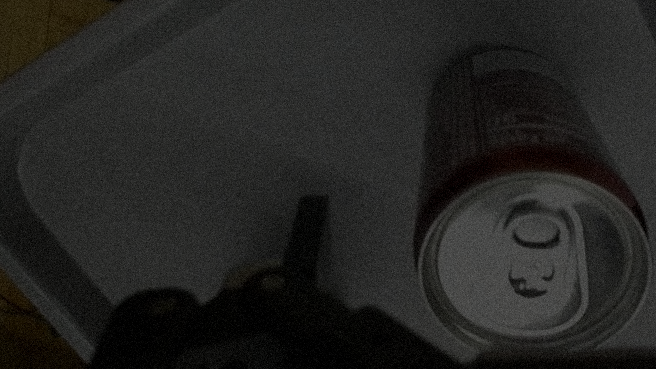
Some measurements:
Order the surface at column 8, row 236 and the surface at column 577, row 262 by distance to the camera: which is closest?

the surface at column 577, row 262

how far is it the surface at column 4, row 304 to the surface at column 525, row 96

143.2cm

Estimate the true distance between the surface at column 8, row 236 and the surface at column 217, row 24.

13.8cm

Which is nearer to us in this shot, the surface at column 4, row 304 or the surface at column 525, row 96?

the surface at column 525, row 96

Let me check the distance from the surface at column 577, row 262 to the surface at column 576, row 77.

10.6cm

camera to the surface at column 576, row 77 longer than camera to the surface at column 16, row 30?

nope

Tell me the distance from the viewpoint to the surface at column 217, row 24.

24.0cm

